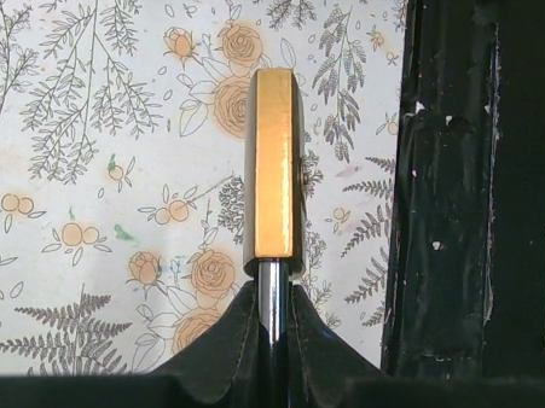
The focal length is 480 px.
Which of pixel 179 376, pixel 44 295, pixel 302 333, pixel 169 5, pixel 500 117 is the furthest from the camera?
pixel 500 117

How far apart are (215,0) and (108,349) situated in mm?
224

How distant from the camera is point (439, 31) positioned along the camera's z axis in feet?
1.158

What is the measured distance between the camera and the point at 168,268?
27.6 cm

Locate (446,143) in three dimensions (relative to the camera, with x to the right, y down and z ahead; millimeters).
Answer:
(125, -43, 340)

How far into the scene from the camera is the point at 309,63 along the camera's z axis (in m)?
0.320

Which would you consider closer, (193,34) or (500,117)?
(193,34)

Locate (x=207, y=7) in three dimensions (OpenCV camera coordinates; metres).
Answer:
(-0.041, -0.124, 0.308)

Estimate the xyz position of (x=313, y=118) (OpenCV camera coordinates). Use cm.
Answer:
(2.7, -5.5, 31.4)

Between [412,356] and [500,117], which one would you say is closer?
[412,356]

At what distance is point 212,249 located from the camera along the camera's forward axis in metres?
0.284

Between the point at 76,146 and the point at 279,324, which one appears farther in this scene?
the point at 76,146

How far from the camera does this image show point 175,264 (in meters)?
0.278

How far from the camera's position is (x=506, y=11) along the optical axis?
14.53 inches

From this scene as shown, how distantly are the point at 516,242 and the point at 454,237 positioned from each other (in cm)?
5.0

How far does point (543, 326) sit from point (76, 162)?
334 mm

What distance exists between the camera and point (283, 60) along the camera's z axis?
315 mm

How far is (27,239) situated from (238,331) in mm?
206

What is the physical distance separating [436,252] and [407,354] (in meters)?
0.072

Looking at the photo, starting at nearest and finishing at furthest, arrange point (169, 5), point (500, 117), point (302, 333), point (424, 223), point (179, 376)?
point (179, 376), point (302, 333), point (169, 5), point (424, 223), point (500, 117)

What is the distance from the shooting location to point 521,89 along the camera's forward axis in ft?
1.184

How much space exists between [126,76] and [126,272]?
11.6 centimetres

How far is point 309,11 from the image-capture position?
0.326 metres
